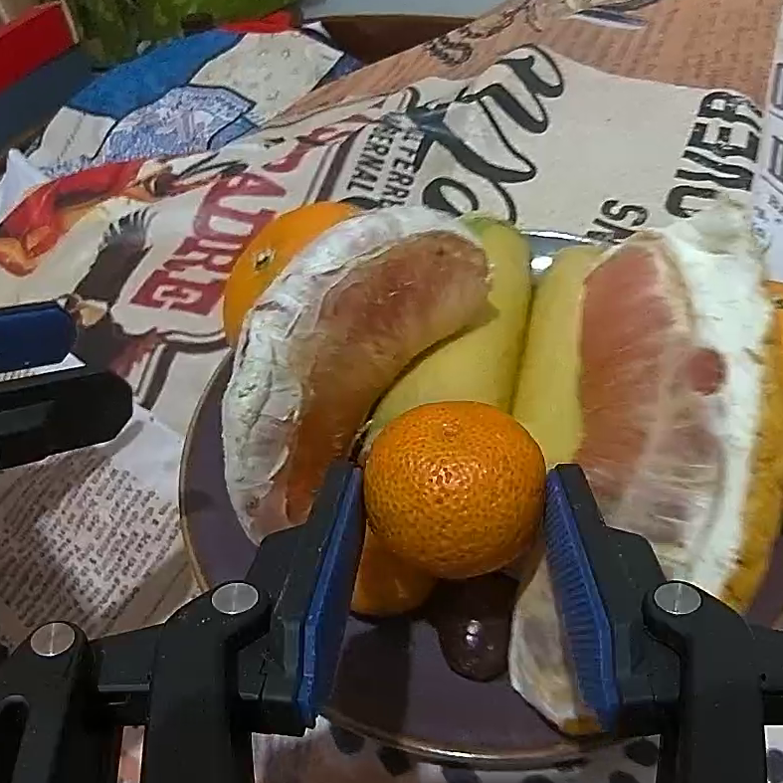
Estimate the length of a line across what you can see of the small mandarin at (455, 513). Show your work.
True span ≈ 3.5 cm
Edge pixels: (455, 402), (455, 579)
Span in pixels = 579 - 402 = 177 px
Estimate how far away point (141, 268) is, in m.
0.251
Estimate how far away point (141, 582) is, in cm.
16.2
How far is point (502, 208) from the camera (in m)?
0.295
